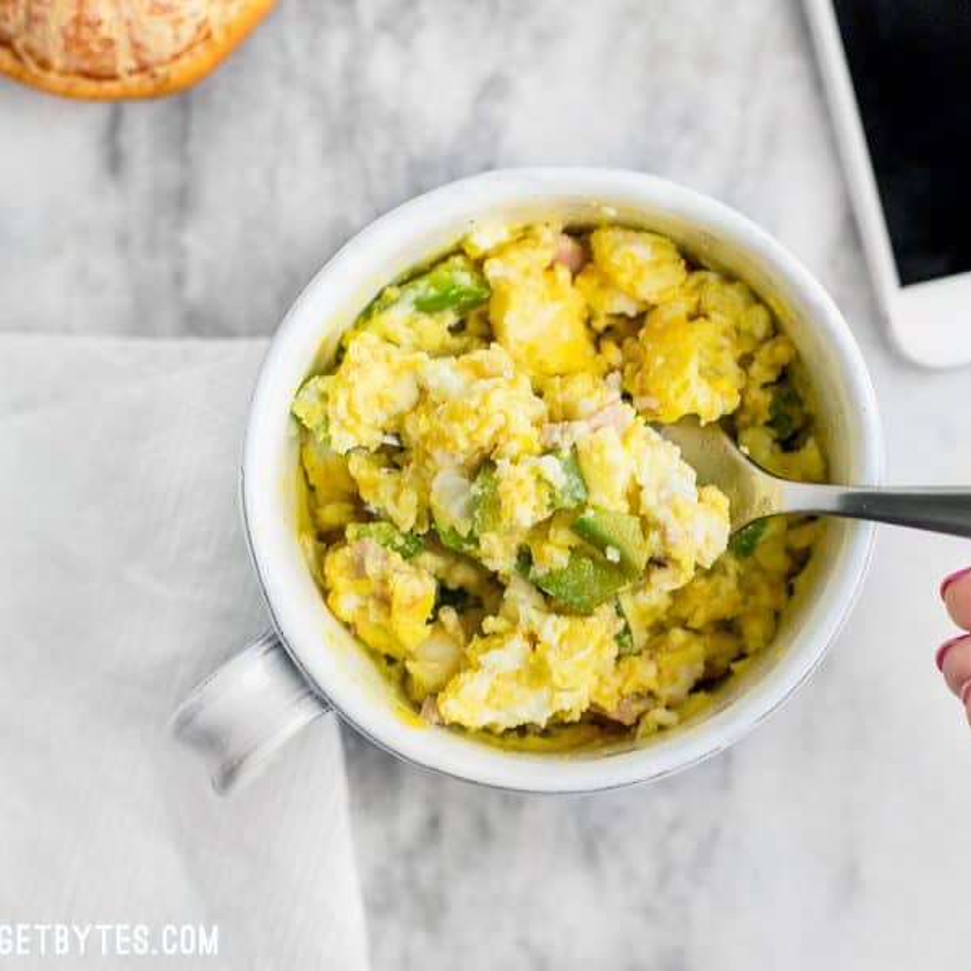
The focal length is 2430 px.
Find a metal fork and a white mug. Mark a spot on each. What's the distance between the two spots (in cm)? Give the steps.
Metal fork: at (916, 505), depth ≈ 38.9 cm
White mug: at (339, 659), depth ≈ 41.2 cm
Gap across the image ≈ 9.8 cm
Depth gap = 41.2 − 38.9 = 2.3 cm
Straight-line distance = √(gap across the image² + depth gap²) = √(9.8² + 2.3²) = 10.1 cm
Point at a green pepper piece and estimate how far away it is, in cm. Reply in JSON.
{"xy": [437, 290], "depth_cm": 42.7}
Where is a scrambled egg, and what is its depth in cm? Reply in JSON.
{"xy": [555, 483], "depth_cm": 39.9}
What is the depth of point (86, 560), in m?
0.474
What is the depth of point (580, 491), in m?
0.401
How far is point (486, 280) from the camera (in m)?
0.428
